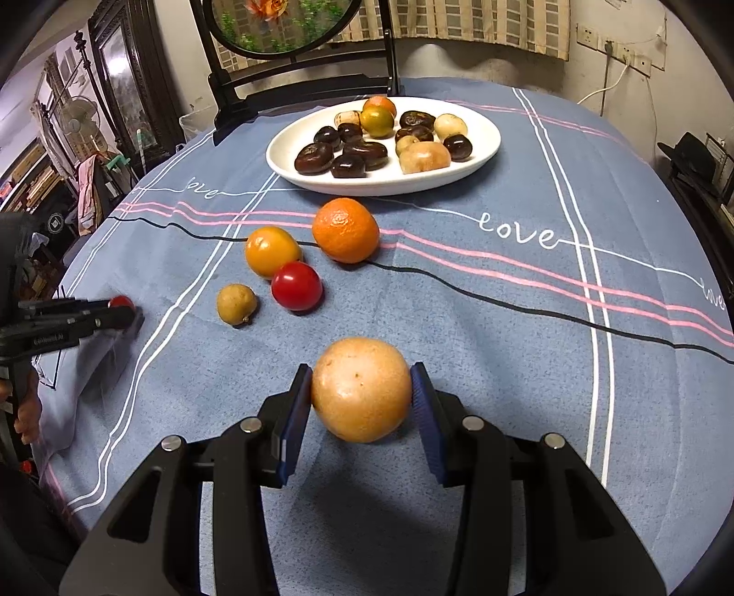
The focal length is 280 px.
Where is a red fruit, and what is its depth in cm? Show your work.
Pixel: (297, 288)
Opposite edges: (279, 269), (315, 305)
Size in pixels = √((315 - 279)² + (305 - 269)²) = 51 px
Physical size ≈ 3.2 cm
Distance = focal length × physical size / size in pixels = 280 × 3.2 / 51 = 17.6 cm
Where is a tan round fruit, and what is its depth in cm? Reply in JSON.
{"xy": [360, 383], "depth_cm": 10.4}
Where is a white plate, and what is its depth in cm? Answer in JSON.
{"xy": [386, 180], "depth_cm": 19.2}
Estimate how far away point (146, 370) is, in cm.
16.4
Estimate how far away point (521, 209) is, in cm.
20.1
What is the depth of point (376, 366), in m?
0.109
